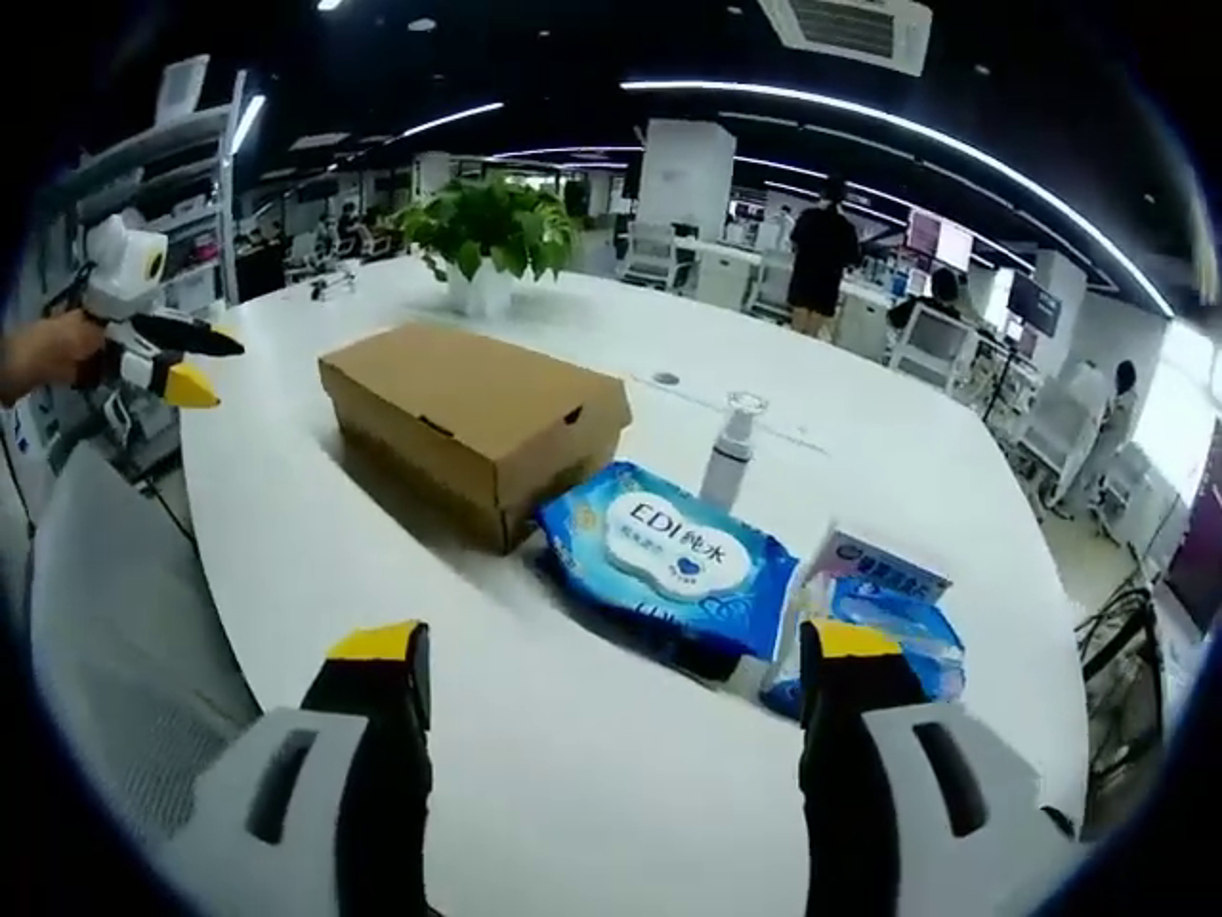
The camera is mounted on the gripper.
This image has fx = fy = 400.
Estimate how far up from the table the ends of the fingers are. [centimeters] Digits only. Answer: 12.1
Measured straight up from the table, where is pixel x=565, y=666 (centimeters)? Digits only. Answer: 0.0
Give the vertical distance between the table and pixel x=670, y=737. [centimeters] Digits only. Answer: 0.0
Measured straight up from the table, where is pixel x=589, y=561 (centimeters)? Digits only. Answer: 3.1
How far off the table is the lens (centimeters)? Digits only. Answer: 23.7
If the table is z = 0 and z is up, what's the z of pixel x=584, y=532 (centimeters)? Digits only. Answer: 3.3
